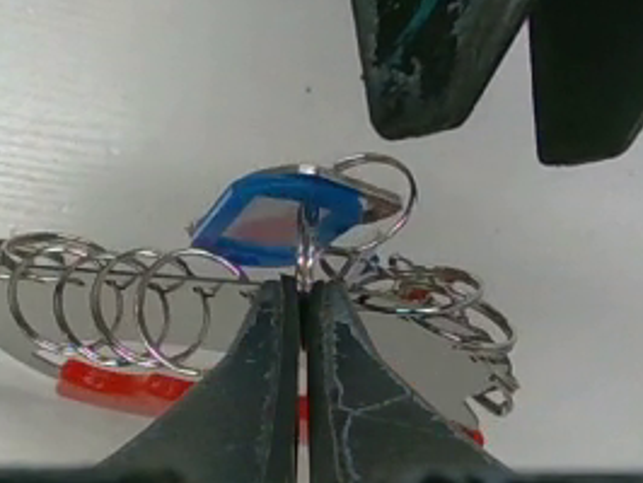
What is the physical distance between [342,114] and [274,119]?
0.024 meters

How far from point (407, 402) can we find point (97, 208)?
0.202m

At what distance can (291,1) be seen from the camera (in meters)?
0.317

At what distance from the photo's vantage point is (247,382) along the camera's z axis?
0.101 metres

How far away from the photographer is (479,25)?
0.110 metres

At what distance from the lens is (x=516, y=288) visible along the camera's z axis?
323 millimetres

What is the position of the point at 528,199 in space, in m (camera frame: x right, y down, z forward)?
(0.073, -0.015, 0.332)

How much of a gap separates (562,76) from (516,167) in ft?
0.612

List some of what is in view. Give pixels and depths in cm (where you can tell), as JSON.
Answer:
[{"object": "blue key", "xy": [271, 213], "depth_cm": 14.9}, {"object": "keyring", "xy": [153, 298]}]

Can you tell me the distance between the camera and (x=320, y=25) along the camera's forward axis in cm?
31.9

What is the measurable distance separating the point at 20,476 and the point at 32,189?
0.834 feet

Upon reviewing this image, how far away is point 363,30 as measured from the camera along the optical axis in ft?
0.402

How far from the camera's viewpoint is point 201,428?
8.8cm

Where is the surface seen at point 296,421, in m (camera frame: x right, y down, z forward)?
(-0.002, 0.017, 0.093)

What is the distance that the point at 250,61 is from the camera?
0.307m
